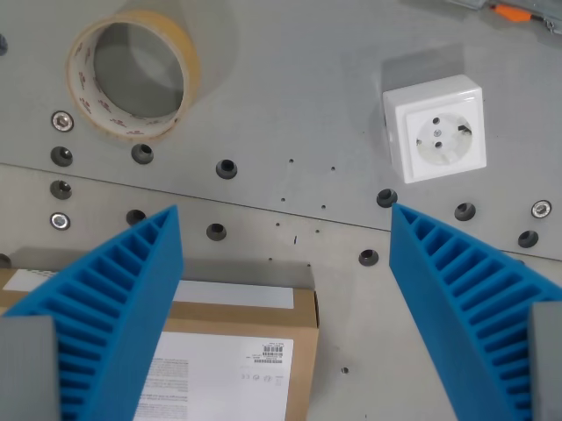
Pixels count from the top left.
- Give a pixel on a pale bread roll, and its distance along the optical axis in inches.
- I don't see a pale bread roll.
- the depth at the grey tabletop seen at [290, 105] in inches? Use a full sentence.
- The grey tabletop seen at [290, 105] has a depth from the camera of 16.7 inches.
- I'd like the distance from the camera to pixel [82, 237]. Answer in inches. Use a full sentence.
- Looking through the camera, pixel [82, 237] is about 18.7 inches away.
